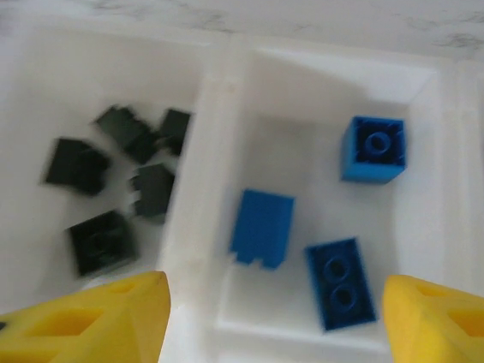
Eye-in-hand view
Cutting the photo along a vertical line between the blue lego located at (343, 297) and the blue brick located at (265, 213), which half, left or right, would the blue brick located at (265, 213) end up in?
(1) right (2) left
2
Moving from the blue brick located at (265, 213) to the blue lego located at (343, 297), does the horizontal pixel coordinate increase?
(1) yes (2) no
1
